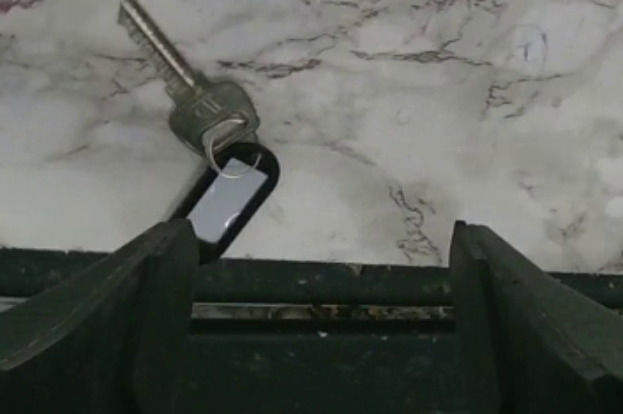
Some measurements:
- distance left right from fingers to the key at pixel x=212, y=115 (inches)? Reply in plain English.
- Taken left-right from the claw, the key at pixel x=212, y=115 is located 1.4 inches left.
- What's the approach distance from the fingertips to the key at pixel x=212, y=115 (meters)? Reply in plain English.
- The fingertips would come level with the key at pixel x=212, y=115 after a forward move of 0.058 meters.
